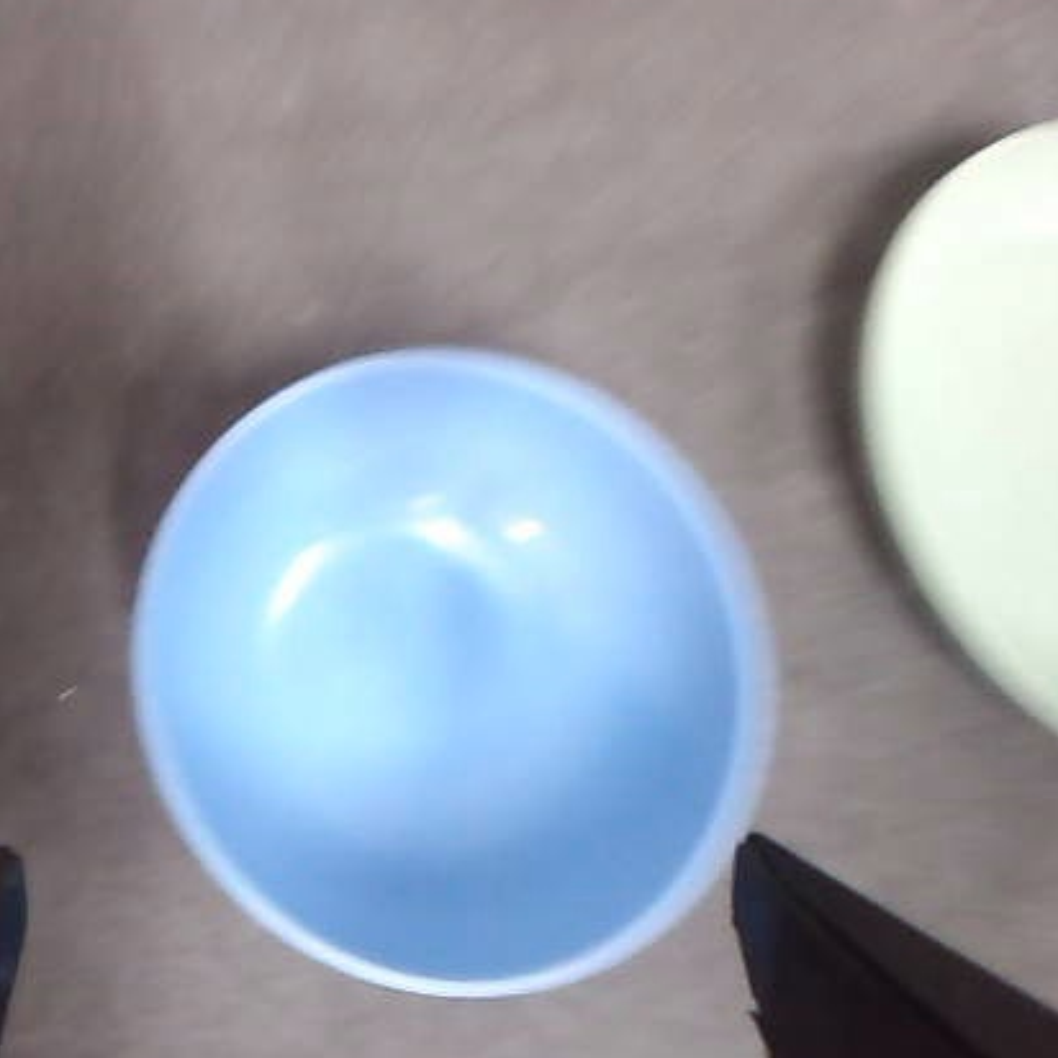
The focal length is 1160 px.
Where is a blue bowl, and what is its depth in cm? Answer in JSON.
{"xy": [453, 645], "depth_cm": 29.0}
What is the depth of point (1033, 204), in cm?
34.4
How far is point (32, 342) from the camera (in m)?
0.286
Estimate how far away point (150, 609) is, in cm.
22.7
